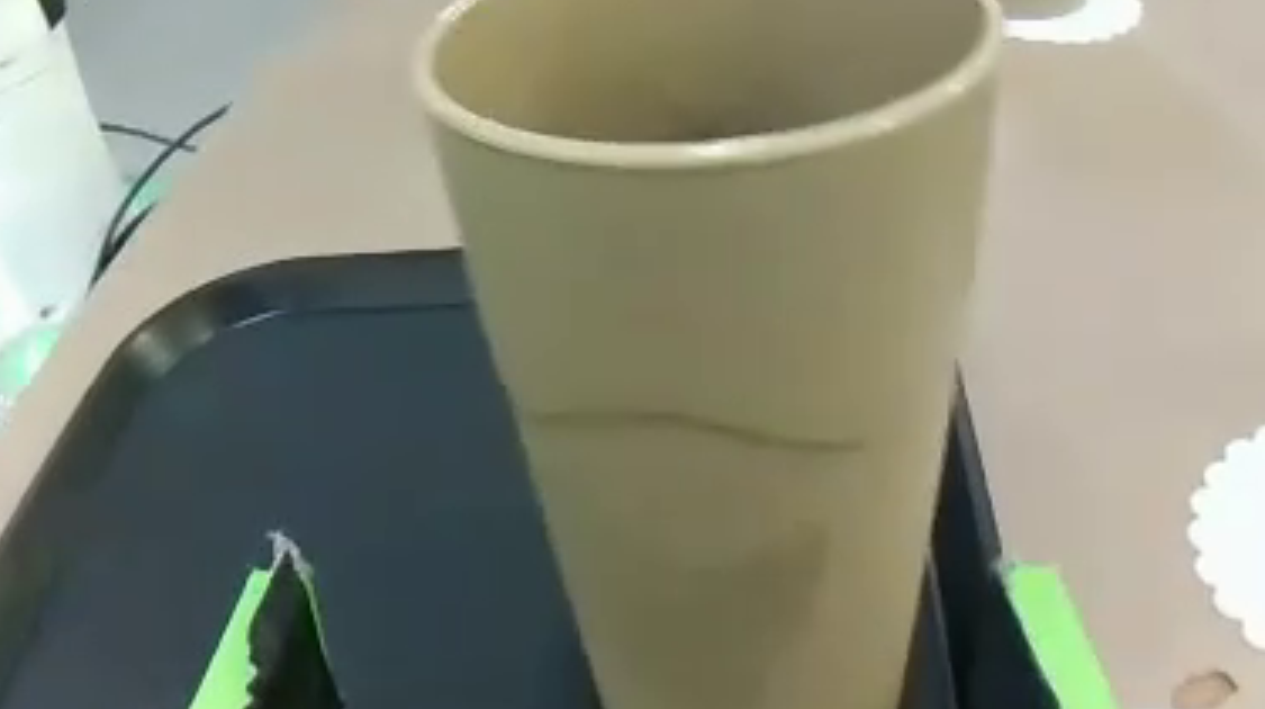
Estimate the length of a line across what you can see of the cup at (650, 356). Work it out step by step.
Physical size ≈ 7.1 cm
Opposite edges: (486, 337), (951, 391)
Size in the image = √((951 - 486)² + (391 - 337)²) = 468 px
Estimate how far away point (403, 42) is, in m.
0.614
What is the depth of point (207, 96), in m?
2.727
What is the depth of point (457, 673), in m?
0.268
